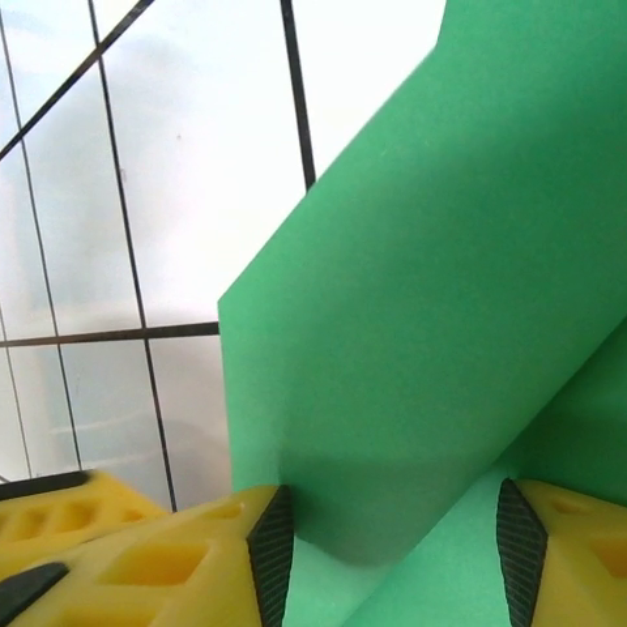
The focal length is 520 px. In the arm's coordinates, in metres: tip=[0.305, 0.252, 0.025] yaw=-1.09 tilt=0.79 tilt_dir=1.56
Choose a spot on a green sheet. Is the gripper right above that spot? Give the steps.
Green sheet: pixel (529, 183)
Going straight down, the gripper lands at: (396, 509)
Offset right in the image ~ 0.028 m
Offset up in the image ~ 0.054 m
Image right, in the arm's axes = (cos(yaw), sin(yaw)) = (cos(-1.09), sin(-1.09)) = (0.462, -0.887)
Image up, in the arm's axes = (-sin(yaw), cos(yaw)) = (0.887, 0.462)
Move = offset right * image right + offset up * image up = 0.028 * (0.462, -0.887) + 0.054 * (0.887, 0.462) = (0.061, 0.000) m
Target = tip + move = (0.305, 0.252) + (0.061, 0.000) = (0.366, 0.252) m
Length of the move = sqrt(0.061**2 + 0.000**2) = 0.061 m
Lined up (within 0.02 m)? 0.061 >= 0.02, so no
